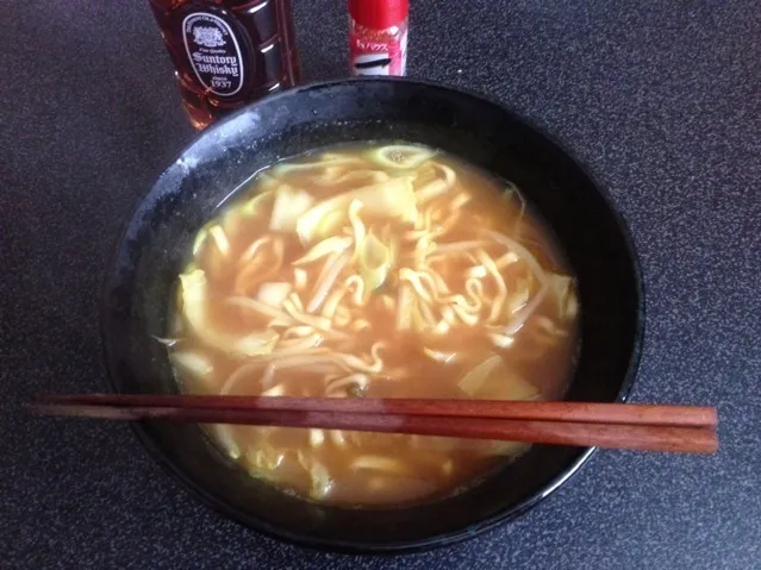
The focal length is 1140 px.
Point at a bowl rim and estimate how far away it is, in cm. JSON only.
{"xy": [432, 539], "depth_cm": 35.3}
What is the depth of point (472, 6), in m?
0.552
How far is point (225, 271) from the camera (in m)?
0.447
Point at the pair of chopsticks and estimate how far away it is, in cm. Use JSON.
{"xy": [422, 418], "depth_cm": 36.4}
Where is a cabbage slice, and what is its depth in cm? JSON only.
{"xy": [370, 202], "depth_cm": 46.1}
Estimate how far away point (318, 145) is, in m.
0.472
